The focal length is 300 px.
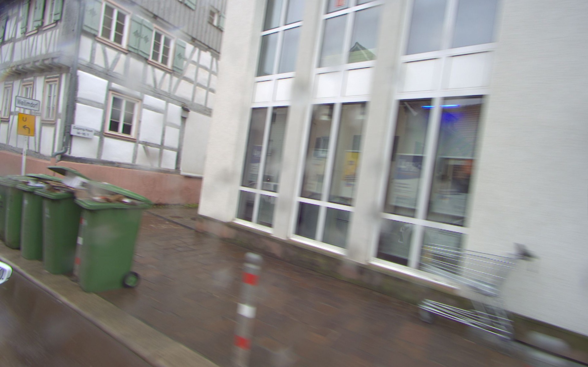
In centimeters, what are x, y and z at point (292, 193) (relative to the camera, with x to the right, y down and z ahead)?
(-6, 3, 611)

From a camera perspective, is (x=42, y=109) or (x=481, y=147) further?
(x=42, y=109)

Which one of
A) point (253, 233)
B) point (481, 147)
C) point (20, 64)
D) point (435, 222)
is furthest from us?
point (20, 64)

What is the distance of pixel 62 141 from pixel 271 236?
294 inches

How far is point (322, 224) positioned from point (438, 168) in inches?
88.1

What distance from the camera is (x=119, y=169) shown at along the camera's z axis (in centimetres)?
1034

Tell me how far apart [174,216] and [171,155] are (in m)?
3.02

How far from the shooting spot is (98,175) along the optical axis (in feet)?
32.1

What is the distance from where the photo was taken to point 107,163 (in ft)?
33.1

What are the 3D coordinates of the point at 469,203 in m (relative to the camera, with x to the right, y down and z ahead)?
(2.62, 0.18, 4.55)

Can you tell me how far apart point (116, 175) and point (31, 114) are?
3854mm

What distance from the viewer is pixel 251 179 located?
7432mm

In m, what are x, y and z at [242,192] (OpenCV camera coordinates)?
(-1.30, 0.02, 7.42)

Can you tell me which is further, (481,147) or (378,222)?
(378,222)

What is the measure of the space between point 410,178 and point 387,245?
1.18 meters

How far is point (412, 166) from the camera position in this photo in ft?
16.6

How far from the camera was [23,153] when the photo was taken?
35.6 ft

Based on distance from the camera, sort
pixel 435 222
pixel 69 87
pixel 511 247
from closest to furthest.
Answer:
pixel 511 247 → pixel 435 222 → pixel 69 87

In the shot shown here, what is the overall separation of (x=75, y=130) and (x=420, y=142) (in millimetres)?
9734

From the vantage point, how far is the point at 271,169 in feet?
23.8

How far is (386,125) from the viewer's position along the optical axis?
16.3ft

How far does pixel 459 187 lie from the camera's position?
462 centimetres
